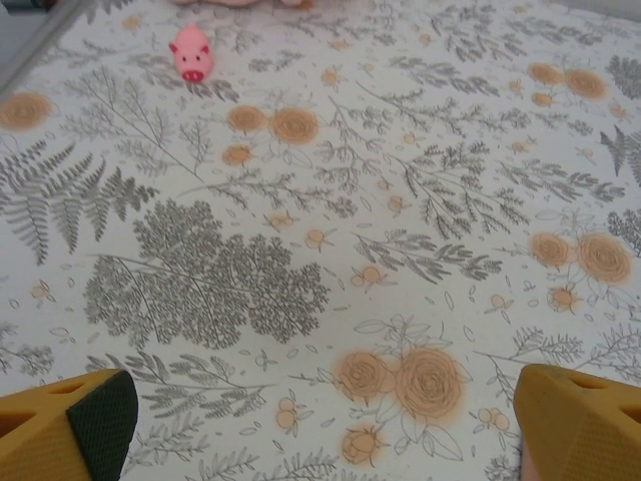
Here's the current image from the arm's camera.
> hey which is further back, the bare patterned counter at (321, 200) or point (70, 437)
The bare patterned counter at (321, 200).
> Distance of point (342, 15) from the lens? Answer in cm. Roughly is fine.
40cm.
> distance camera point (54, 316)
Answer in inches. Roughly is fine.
10in.
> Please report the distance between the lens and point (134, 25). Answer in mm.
367mm.
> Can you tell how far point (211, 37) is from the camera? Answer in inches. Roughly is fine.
14in.
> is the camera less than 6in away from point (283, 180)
Nope.
